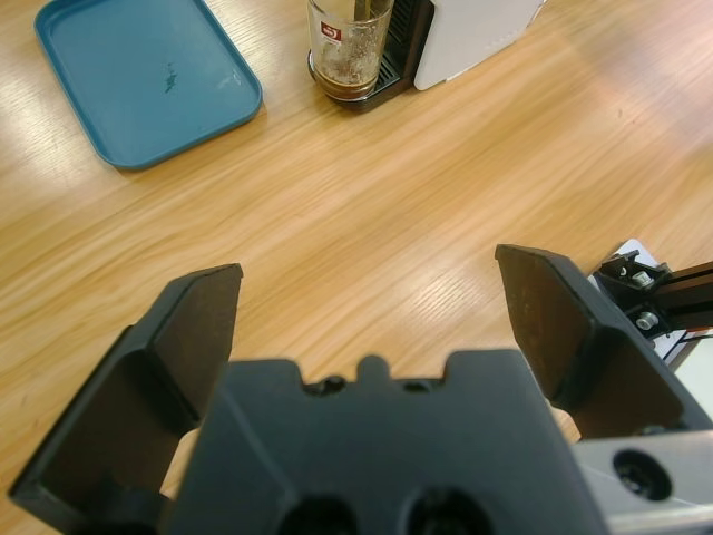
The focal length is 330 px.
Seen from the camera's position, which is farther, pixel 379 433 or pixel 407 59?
pixel 407 59

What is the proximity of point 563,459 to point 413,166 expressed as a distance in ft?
1.156

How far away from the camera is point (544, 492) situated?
4.0 cm

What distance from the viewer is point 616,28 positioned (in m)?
0.444

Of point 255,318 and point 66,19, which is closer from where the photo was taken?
point 255,318

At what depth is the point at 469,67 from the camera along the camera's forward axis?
0.392 metres

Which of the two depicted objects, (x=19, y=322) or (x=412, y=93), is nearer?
(x=19, y=322)

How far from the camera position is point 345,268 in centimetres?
32.5

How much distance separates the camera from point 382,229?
33.9cm

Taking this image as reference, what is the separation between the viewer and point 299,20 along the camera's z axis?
0.380m

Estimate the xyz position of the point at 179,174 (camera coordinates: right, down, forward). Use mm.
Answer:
(-181, -112, 324)

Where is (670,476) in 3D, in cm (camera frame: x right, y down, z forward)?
(4.2, 2.6, 4.4)

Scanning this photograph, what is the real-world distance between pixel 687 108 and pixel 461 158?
34.8 centimetres

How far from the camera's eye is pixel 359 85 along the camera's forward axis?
0.319m

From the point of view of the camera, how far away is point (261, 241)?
12.62 inches

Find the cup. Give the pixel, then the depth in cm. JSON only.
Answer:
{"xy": [351, 46], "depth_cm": 27.7}

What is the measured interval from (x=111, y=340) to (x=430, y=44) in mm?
397

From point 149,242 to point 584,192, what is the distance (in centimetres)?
46.2
